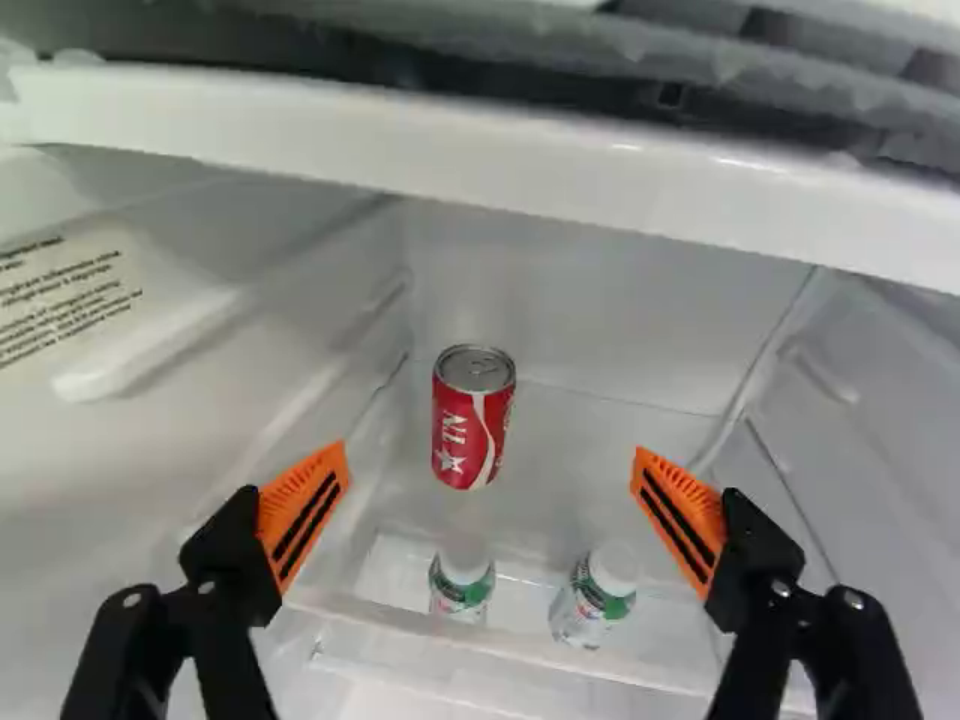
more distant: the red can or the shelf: the shelf
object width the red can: 54 millimetres
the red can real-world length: 108 millimetres
